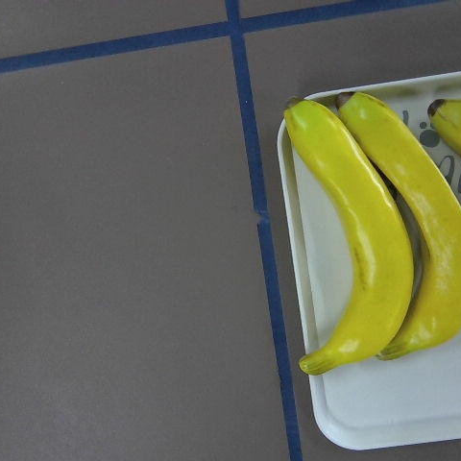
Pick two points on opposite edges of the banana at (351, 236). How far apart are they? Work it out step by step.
Physical size: about 16.1 cm
Edge pixels: (345, 127), (359, 360)
Size in pixels = sqrt((359 - 345)^2 + (360 - 127)^2) = 233 px
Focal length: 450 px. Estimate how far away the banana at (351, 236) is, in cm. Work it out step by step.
Depth = focal length * physical size / size in pixels = 450 * 16.1 / 233 = 31.1 cm
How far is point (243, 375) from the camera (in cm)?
35.0
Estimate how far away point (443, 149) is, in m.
0.324
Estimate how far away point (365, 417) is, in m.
0.348
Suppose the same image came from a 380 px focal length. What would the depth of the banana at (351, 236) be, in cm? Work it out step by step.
Depth = focal length * physical size / size in pixels = 380 * 16.1 / 233 = 26.3 cm
